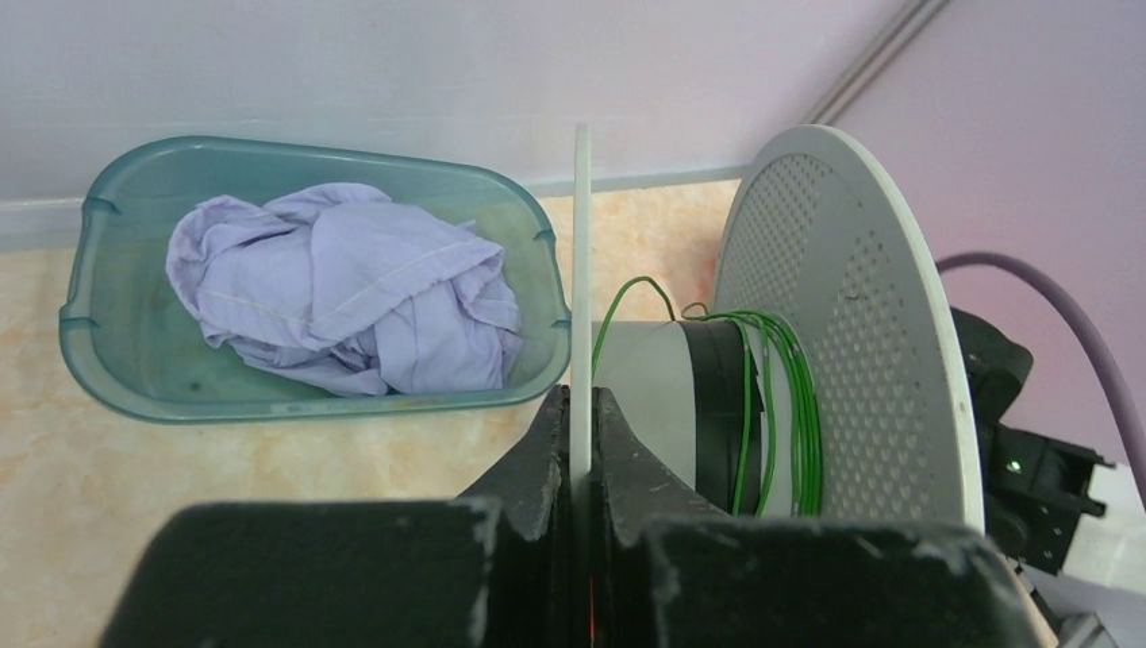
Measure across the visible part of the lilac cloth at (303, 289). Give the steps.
Actual size ≈ 26.9 cm
Opposite edges: (175, 289), (510, 289)
Size in the image = 510 - 175 = 335 px
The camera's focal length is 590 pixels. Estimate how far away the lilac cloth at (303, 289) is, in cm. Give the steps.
Distance from the camera = focal length · actual size / size in the image = 590 · 26.9 / 335 = 47.4 cm
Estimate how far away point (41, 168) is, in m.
0.456
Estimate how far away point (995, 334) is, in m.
0.365
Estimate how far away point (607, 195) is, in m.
0.754
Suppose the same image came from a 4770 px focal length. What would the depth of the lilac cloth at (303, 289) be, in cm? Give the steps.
Distance from the camera = focal length · actual size / size in the image = 4770 · 26.9 / 335 = 383.0 cm
